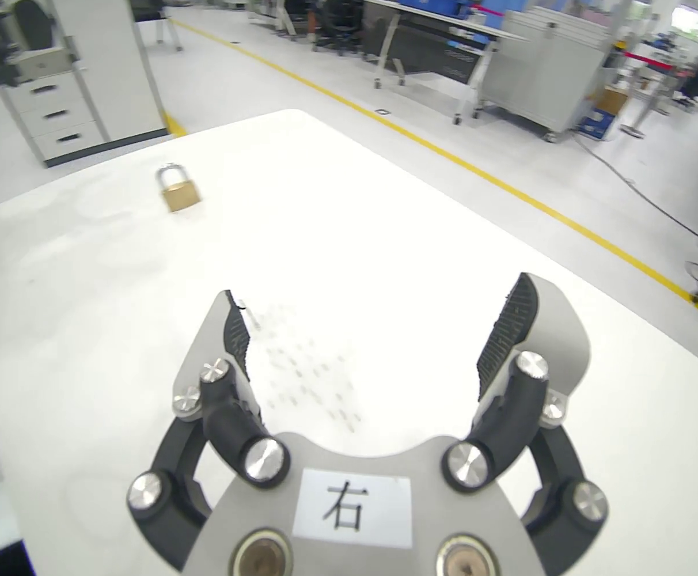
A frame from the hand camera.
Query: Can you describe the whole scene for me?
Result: My open gripper, with a white label on it, is over a white tabletop that has some dark marks and a padlock toward the far left. Beyond the table is a pale floor with a yellow line running across it. Drawers, desks, chairs and a grey cabinet stand in the background.
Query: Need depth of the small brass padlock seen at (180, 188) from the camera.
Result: 1.2ft
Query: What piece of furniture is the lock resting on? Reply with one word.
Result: Table
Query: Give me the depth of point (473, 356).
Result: 0.9ft
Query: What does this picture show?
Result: A two-fingered gripper is held open over a white table with a brass padlock on it, in a workshop or lab.
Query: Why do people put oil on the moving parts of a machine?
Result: Oil reduces friction, so the parts move smoothly and wear out more slowly.
